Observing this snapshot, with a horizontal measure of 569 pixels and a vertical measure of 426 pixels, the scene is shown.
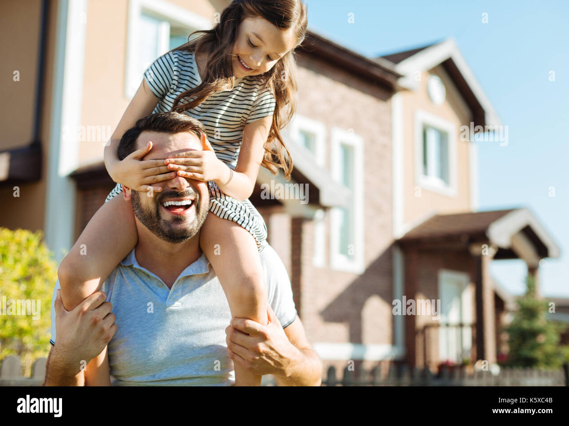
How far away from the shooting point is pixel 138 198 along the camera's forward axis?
2281 mm

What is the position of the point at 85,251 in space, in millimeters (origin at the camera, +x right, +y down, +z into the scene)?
(-687, 133, 2254)

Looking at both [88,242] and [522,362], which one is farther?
[522,362]

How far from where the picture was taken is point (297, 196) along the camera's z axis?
854cm

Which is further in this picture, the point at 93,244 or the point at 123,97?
the point at 123,97

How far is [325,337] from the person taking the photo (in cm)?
1127

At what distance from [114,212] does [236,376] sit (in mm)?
741

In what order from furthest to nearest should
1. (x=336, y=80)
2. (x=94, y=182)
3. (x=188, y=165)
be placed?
(x=336, y=80) → (x=94, y=182) → (x=188, y=165)

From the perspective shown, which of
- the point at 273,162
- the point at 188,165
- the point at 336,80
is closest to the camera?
the point at 188,165

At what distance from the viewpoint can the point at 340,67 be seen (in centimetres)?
1233

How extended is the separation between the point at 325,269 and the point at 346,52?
13.1 feet

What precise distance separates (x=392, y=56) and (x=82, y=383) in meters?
13.9

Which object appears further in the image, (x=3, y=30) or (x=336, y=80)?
(x=336, y=80)

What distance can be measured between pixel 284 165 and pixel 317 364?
86cm

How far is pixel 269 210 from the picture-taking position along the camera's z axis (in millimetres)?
8883

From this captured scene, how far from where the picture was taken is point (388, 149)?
43.8ft

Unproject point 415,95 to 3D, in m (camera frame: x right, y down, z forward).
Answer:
(2.90, -2.61, 14.47)

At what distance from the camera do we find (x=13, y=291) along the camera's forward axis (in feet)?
20.0

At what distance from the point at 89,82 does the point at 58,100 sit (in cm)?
48

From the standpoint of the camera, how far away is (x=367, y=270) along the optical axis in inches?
495

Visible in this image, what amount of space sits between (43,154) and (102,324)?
680 cm

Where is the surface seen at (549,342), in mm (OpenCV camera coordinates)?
(5409, 2654, 13326)

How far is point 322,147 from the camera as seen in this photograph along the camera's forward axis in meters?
11.6
